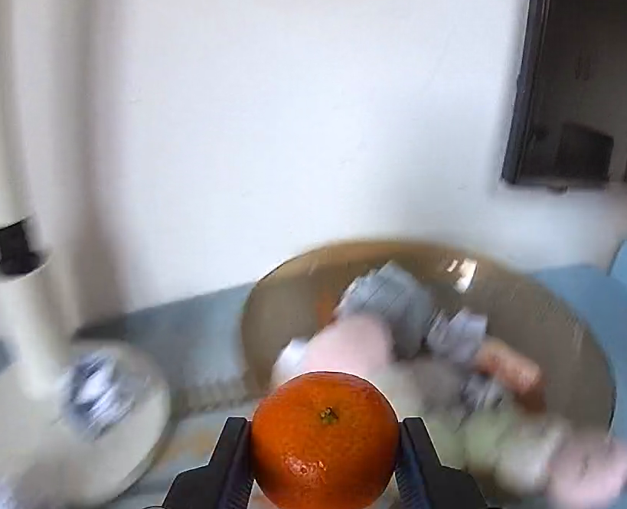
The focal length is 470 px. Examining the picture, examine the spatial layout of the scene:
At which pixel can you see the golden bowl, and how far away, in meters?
(578,326), 0.332 meters

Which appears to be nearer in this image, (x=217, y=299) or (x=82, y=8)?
(x=82, y=8)

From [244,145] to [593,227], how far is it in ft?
1.611

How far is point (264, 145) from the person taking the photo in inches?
14.50

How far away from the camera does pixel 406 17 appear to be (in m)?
0.356

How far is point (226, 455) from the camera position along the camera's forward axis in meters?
0.094

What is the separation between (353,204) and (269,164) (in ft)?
0.293

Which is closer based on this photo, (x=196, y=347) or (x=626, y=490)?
(x=626, y=490)

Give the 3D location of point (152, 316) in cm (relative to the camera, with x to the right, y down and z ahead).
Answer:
(-14.1, 5.2, 39.3)

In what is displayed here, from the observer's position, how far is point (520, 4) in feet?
1.244

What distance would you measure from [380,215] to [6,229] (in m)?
0.318

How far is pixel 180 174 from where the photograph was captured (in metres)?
0.353

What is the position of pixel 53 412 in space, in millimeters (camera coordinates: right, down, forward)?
(-185, 106, 283)

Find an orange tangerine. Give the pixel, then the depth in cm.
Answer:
[323,446], 10.2 cm

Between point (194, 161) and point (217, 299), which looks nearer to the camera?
point (194, 161)

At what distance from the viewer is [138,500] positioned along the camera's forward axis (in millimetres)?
248

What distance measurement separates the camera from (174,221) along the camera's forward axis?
0.369 metres

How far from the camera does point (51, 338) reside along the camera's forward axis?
284 mm

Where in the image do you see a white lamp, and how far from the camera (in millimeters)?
(20,288), 256 millimeters

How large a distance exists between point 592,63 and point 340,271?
286 mm
